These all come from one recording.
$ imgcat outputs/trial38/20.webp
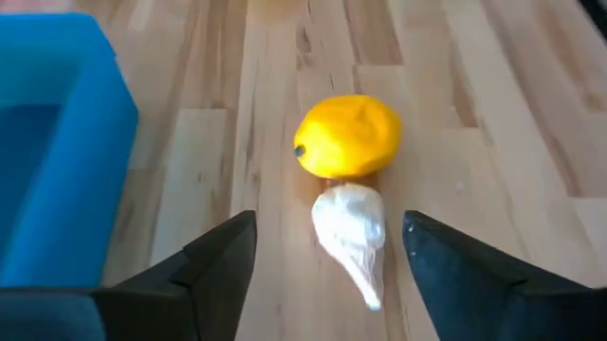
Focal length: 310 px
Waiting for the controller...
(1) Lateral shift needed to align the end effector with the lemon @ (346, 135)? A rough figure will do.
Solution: right 1 centimeter
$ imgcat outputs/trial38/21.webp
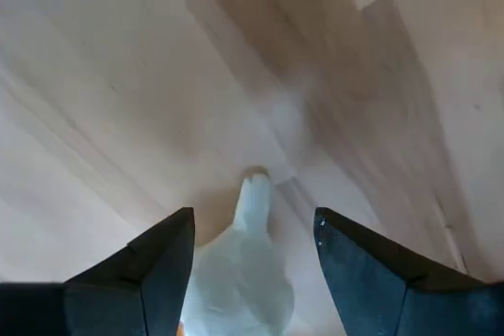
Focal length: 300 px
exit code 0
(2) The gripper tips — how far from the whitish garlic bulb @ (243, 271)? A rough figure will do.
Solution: approximately 3 centimeters
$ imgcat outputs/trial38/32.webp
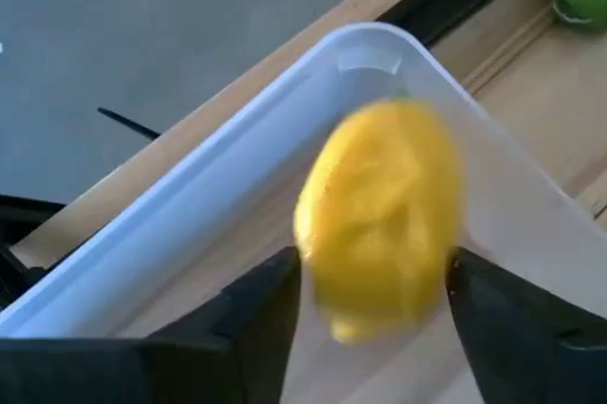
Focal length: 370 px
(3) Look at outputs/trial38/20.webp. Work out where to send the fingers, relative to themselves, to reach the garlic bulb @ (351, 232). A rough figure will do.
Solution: right 1 centimeter, down 3 centimeters and forward 5 centimeters
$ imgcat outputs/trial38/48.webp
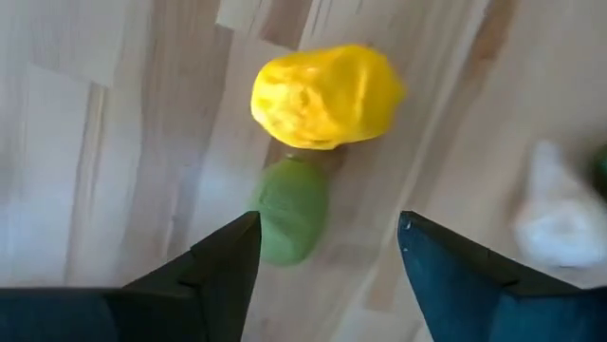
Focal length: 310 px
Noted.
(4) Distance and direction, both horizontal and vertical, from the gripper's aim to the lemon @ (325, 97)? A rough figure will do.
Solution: left 0 centimeters and up 4 centimeters
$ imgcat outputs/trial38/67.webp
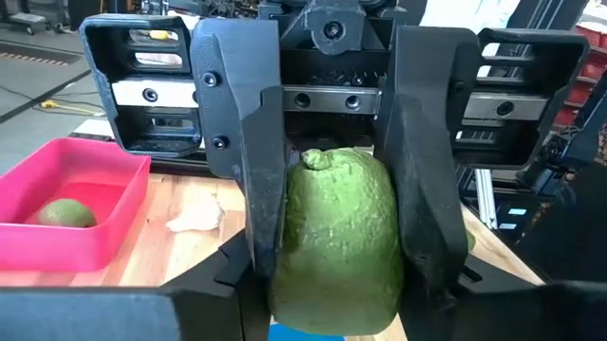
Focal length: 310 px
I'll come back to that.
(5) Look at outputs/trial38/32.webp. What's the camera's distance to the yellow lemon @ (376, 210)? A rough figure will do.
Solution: approximately 11 centimeters
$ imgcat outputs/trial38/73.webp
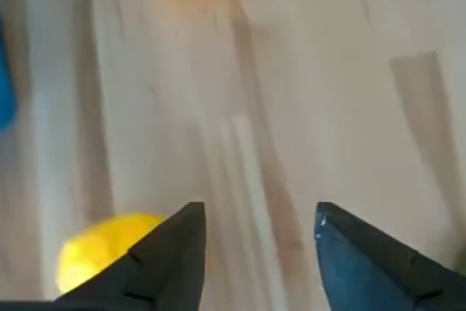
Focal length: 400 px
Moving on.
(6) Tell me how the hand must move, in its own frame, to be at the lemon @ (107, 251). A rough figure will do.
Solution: left 7 centimeters, down 5 centimeters and forward 6 centimeters
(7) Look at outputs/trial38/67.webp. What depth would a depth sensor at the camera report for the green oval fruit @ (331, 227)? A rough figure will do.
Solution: approximately 8 centimeters
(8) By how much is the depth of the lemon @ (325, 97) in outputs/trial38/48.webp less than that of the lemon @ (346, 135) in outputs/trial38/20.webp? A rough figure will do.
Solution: 4 centimeters
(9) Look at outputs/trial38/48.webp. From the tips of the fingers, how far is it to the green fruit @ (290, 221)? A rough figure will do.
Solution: approximately 4 centimeters
